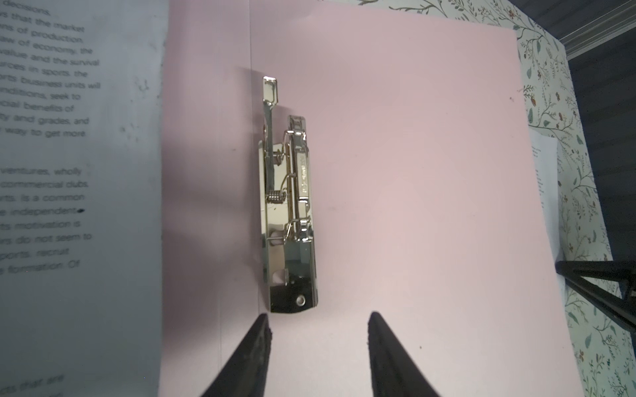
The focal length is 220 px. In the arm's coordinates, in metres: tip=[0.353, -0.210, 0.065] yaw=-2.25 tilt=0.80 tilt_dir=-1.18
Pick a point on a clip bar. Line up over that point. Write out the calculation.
Clip bar: at (291, 206)
Where the gripper would land: (284, 307)
Gap right in the picture ≈ -0.001 m
Gap up in the picture ≈ 0.054 m
Picture right, in the arm's axes = (cos(yaw), sin(yaw)) = (cos(-2.25), sin(-2.25)) = (-0.628, -0.778)
Picture up, in the arm's axes = (-sin(yaw), cos(yaw)) = (0.778, -0.628)
Move = gap right · picture right + gap up · picture up = -0.001 · (-0.628, -0.778) + 0.054 · (0.778, -0.628) = (0.043, -0.033) m
New position = tip + move = (0.353, -0.210) + (0.043, -0.033) = (0.396, -0.243) m
Distance to move = √(0.043² + (-0.033)²) = 0.054 m
Already lined up (within 0.02 m)? 0.054 ≥ 0.02, so no
